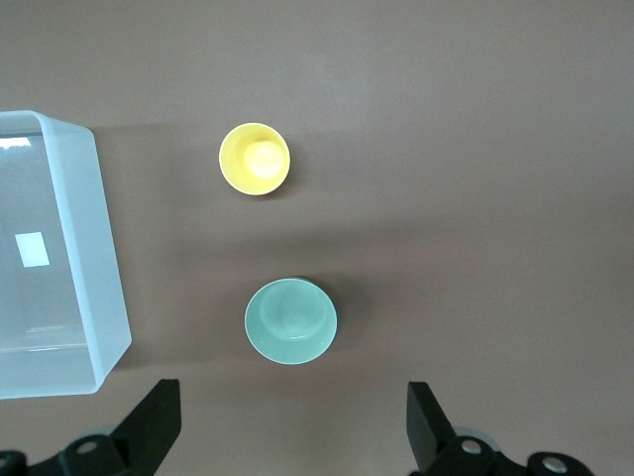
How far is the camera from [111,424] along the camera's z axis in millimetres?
580

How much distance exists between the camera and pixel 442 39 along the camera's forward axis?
0.46 m

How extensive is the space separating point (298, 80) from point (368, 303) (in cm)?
30.8

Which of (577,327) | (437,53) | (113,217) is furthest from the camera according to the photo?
(577,327)

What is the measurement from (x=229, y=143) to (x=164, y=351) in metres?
0.32

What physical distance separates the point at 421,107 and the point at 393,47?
0.08m

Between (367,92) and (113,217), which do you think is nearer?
(367,92)

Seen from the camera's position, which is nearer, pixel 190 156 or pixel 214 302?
pixel 190 156

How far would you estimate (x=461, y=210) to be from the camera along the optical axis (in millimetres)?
510

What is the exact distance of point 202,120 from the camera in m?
0.48

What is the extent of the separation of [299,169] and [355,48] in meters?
0.16

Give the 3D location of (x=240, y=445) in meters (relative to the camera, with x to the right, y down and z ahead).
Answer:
(-0.123, 0.314, 0.590)

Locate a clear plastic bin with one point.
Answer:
(100, 248)

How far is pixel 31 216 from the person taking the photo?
0.51 metres

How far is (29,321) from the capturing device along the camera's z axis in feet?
1.77

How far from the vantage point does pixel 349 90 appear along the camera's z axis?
0.48 metres

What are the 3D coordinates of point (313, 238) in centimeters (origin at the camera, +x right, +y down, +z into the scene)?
(-0.9, -0.5, 51.8)

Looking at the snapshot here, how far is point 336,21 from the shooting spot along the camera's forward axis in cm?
45.9
